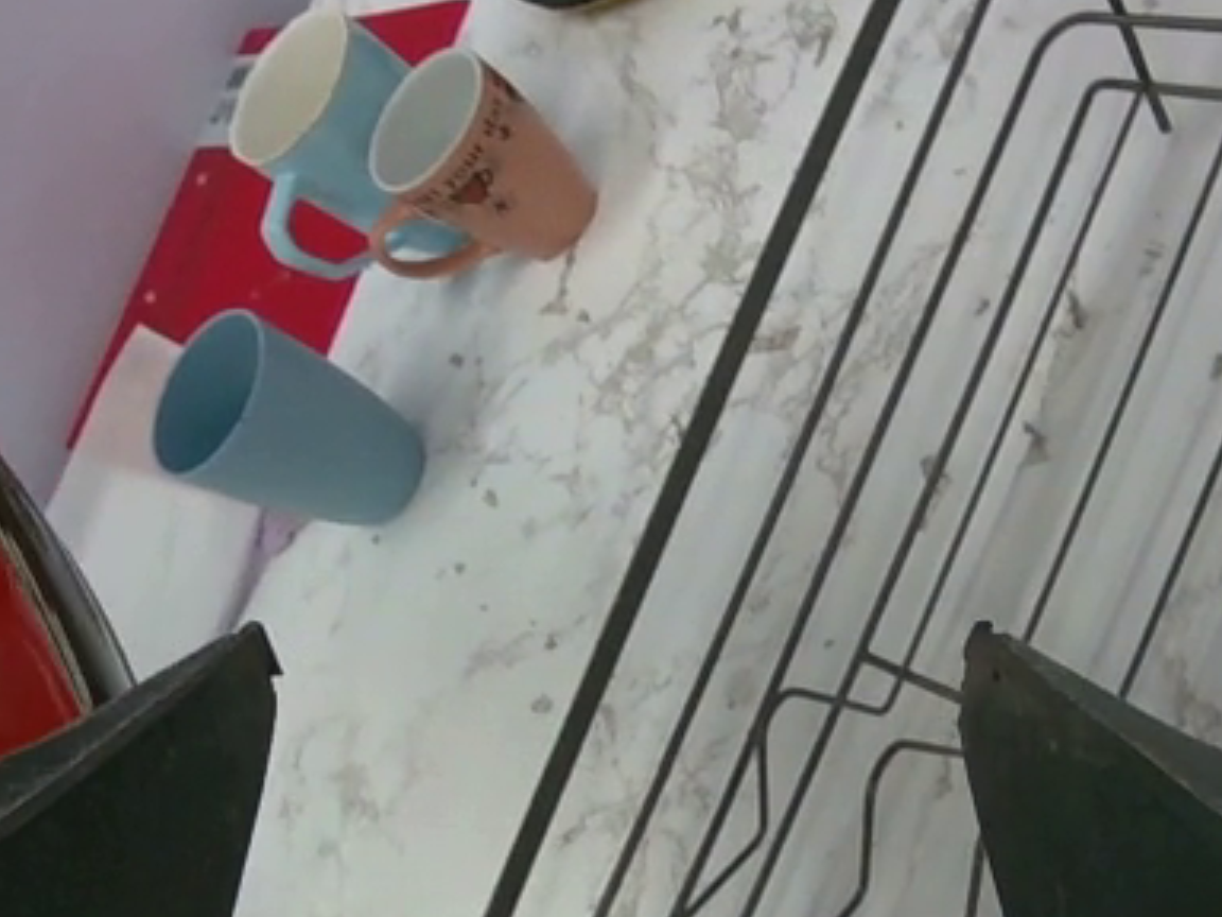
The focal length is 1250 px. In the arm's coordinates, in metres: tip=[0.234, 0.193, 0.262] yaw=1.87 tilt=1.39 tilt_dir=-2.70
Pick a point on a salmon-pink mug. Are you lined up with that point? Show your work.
Salmon-pink mug: at (482, 163)
Where the gripper would land, going straight down: (1205, 909)
Offset right in the image ≈ -0.199 m
Offset up in the image ≈ 0.306 m
Image right, in the arm's axes = (cos(yaw), sin(yaw)) = (cos(1.87), sin(1.87)) = (-0.295, 0.956)
Image up, in the arm's axes = (-sin(yaw), cos(yaw)) = (-0.956, -0.295)
Move = offset right × image right + offset up × image up = -0.199 × (-0.295, 0.956) + 0.306 × (-0.956, -0.295) = (-0.234, -0.281) m
New position = tip + move = (0.234, 0.193) + (-0.234, -0.281) = (0.000, -0.088) m
Distance to move = √((-0.234)² + (-0.281)²) = 0.366 m
Lined up (within 0.02 m)? 0.366 ≥ 0.02, so no
